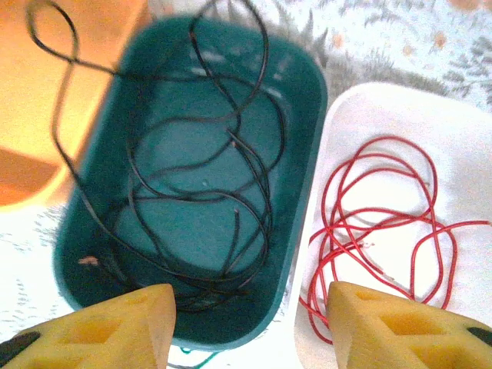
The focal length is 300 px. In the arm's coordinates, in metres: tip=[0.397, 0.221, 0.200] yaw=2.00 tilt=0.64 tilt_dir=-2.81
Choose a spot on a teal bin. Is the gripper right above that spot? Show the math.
Teal bin: at (310, 100)
Where the gripper would land: (235, 264)
Error right in the image ≈ 0.065 m
Error up in the image ≈ 0.136 m
Image right, in the arm's axes = (cos(yaw), sin(yaw)) = (cos(2.00), sin(2.00)) = (-0.416, 0.909)
Image up, in the arm's axes = (-sin(yaw), cos(yaw)) = (-0.909, -0.416)
Move = error right × image right + error up × image up = 0.065 × (-0.416, 0.909) + 0.136 × (-0.909, -0.416) = (-0.151, 0.003) m
Goal = tip + move = (0.397, 0.221) + (-0.151, 0.003) = (0.246, 0.224) m
Distance to move = √((-0.151)² + 0.003²) = 0.151 m
Lined up (within 0.02 m)? 0.151 ≥ 0.02, so no
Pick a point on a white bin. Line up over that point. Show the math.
White bin: at (383, 108)
Where the gripper would land: (235, 264)
Error right in the image ≈ 0.135 m
Error up in the image ≈ 0.135 m
Image right, in the arm's axes = (cos(yaw), sin(yaw)) = (cos(2.00), sin(2.00)) = (-0.416, 0.909)
Image up, in the arm's axes = (-sin(yaw), cos(yaw)) = (-0.909, -0.416)
Move = error right × image right + error up × image up = 0.135 × (-0.416, 0.909) + 0.135 × (-0.909, -0.416) = (-0.179, 0.067) m
Goal = tip + move = (0.397, 0.221) + (-0.179, 0.067) = (0.218, 0.288) m
Distance to move = √((-0.179)² + 0.067²) = 0.191 m
Lined up before moving (within 0.02 m)? 0.191 ≥ 0.02, so no
